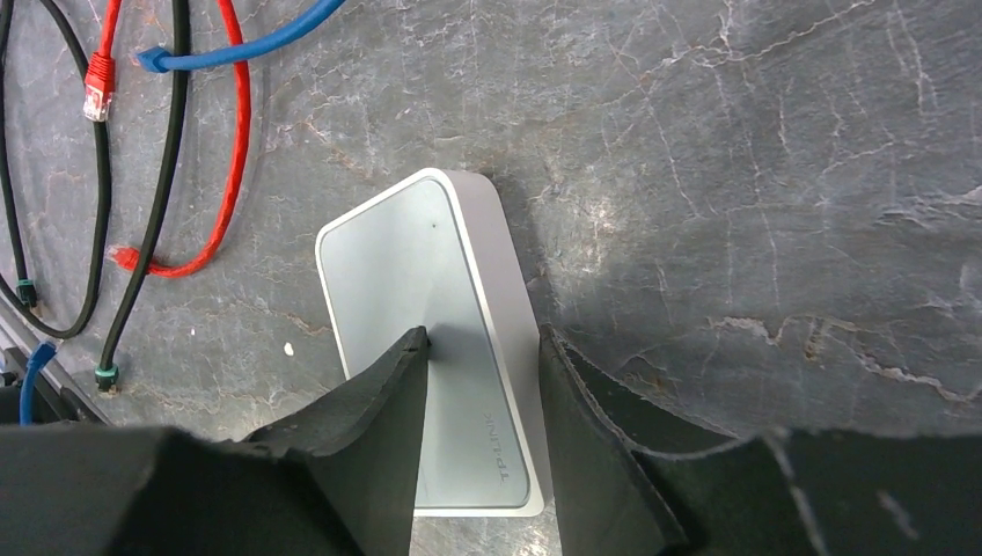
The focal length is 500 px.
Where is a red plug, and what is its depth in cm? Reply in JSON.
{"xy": [100, 75], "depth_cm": 31.6}
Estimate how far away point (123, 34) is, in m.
0.312
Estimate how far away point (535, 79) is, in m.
0.148
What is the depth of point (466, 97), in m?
0.163
